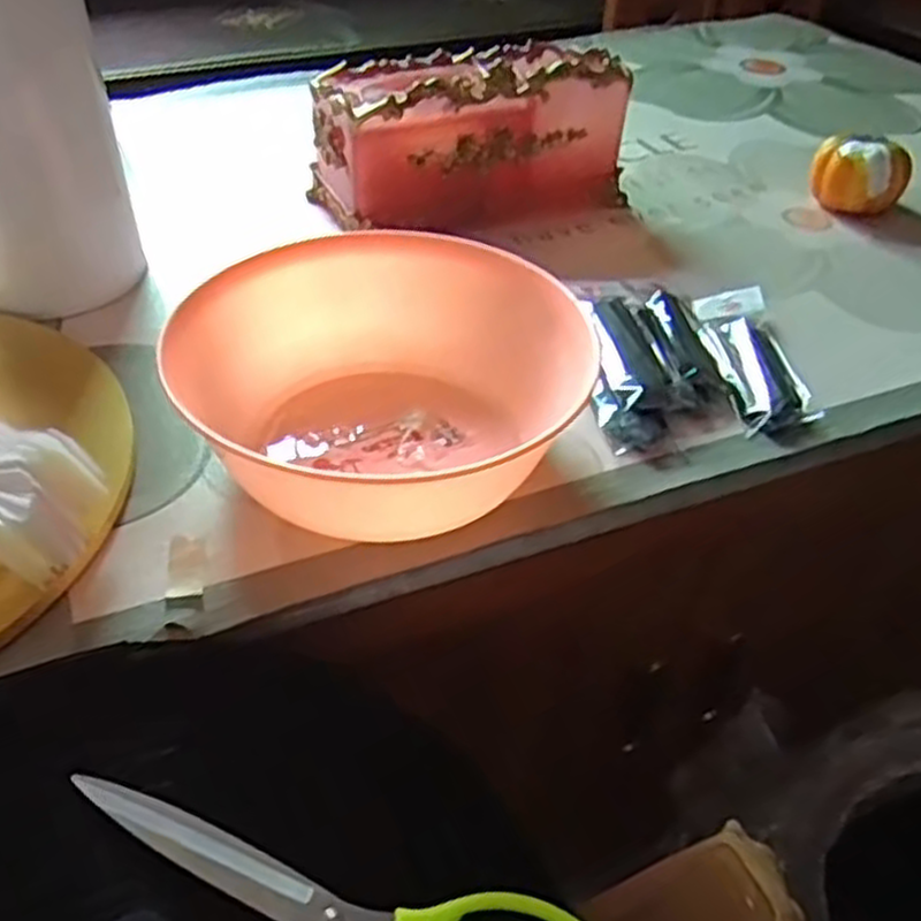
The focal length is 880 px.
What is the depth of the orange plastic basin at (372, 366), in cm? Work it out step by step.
Edge pixels: (158, 374), (598, 374)
Actual size: about 26.9 cm
Size in pixels = 598 - 158 = 440 px
Distance = focal length * actual size / size in pixels = 880 * 26.9 / 440 = 53.8 cm
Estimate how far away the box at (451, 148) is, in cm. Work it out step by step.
Edge pixels: (313, 144), (626, 115)
Actual size: about 28.2 cm
Size in pixels = sqrt((626 - 313)^2 + (144 - 115)^2) = 314 px
Distance = focal length * actual size / size in pixels = 880 * 28.2 / 314 = 79.0 cm
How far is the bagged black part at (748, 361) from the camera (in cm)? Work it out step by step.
Edge pixels: (719, 293), (787, 428)
Actual size: about 10.6 cm
Size in pixels = sqrt((787 - 719)^2 + (428 - 293)^2) = 151 px
Distance = focal length * actual size / size in pixels = 880 * 10.6 / 151 = 61.8 cm
